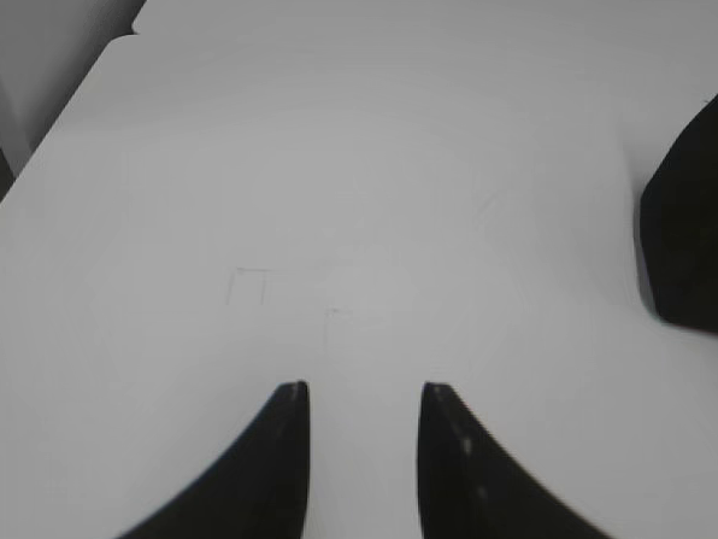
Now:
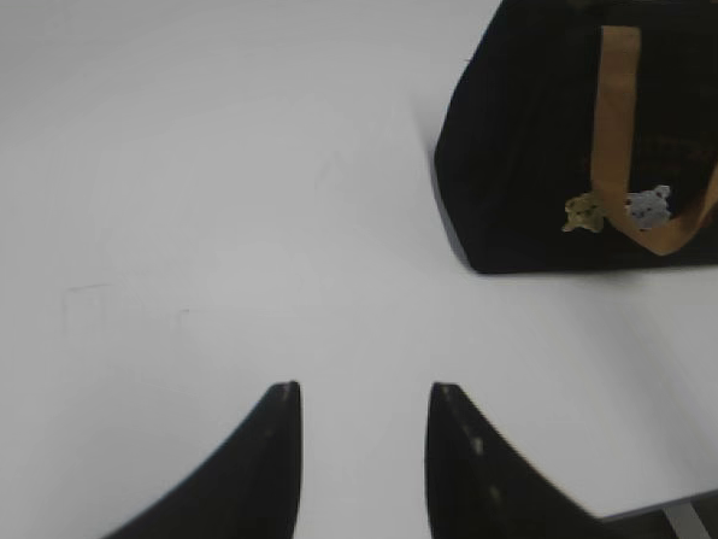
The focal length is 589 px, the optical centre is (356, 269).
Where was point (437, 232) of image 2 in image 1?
[627, 270]
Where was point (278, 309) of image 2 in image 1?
[447, 312]
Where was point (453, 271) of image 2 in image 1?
[636, 314]
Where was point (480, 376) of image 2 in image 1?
[649, 429]
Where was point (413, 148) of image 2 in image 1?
[615, 181]
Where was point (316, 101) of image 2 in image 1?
[519, 120]
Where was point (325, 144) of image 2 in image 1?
[522, 163]
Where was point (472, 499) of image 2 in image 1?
on the gripper
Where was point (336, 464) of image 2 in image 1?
hidden
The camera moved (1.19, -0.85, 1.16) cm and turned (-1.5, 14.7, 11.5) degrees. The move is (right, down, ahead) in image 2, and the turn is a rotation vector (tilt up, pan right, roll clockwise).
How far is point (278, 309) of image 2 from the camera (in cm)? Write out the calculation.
Match in image 1: (447, 312)
Lens distortion: small
With the camera's turn undone = (447, 312) rotated by (1.5, -14.7, -11.5) degrees = (301, 293)
Shift in x = 301 − 278 = 23 px
Pixels from centre = 301 − 356 = -55 px
Depth = (focal length × move right − pixels from centre × move ahead) ÷ shift = (589 × 1.19 − (-55) × 1.16) ÷ 23 = (700.91 − (-63.8)) ÷ 23 = 764.71 ÷ 23 = 33.2 cm
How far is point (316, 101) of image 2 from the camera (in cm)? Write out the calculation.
Match in image 1: (519, 120)
Lens distortion: small
With the camera's turn undone = (519, 120) rotated by (1.5, -14.7, -11.5) degrees = (332, 94)
Shift in x = 332 − 316 = 16 px
Pixels from centre = 332 − 356 = -24 px
Depth = (focal length × move right − pixels from centre × move ahead) ÷ shift = (589 × 1.19 − (-24) × 1.16) ÷ 16 = (700.91 − (-27.84)) ÷ 16 = 728.75 ÷ 16 = 45.5 cm
